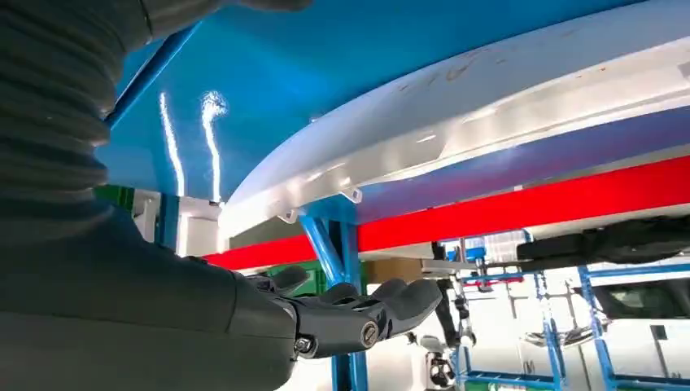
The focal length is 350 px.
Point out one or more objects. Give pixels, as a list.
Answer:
- blue shelf (342, 49)

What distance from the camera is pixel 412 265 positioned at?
1.773 meters
